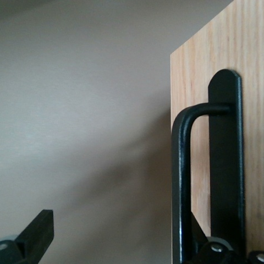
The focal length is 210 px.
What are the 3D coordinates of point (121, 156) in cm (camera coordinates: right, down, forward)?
(-1.8, 4.1, 35.4)

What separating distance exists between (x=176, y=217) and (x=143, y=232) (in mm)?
279

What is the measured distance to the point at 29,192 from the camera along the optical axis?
0.323 metres

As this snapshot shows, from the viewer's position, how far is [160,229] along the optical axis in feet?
1.220

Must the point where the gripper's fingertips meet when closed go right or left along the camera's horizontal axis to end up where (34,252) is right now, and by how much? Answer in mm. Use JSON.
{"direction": "left", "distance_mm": 42}

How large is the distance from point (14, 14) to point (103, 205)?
322 millimetres

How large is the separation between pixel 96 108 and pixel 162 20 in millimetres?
188

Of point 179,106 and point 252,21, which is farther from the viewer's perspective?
point 179,106

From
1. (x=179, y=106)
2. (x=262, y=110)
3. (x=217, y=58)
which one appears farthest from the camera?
(x=179, y=106)

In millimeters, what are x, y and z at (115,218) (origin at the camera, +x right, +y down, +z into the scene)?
(-27, 145, 353)

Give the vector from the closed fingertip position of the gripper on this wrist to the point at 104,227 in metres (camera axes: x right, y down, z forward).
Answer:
(-0.032, 0.103, 0.186)

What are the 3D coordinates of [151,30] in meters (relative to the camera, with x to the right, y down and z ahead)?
(0.032, -0.171, 0.361)

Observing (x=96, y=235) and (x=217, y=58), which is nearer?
(x=217, y=58)

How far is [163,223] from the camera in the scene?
0.375 metres

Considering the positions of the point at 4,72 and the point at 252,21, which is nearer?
the point at 252,21

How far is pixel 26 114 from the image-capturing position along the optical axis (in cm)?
32.0

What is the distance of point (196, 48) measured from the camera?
0.172m

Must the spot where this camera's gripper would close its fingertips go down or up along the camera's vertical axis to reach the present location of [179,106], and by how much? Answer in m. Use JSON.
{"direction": "up", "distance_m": 0.078}

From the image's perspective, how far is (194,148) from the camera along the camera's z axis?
17.0 cm

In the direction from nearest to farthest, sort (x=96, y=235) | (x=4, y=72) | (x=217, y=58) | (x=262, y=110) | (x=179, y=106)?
(x=262, y=110), (x=217, y=58), (x=179, y=106), (x=4, y=72), (x=96, y=235)

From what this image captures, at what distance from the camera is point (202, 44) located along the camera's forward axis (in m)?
0.163

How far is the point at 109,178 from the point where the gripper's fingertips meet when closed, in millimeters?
191

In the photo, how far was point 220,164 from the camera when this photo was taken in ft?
0.454

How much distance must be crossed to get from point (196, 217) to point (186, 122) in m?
0.086

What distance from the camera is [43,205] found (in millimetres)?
328

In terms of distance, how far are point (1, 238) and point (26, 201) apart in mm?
63
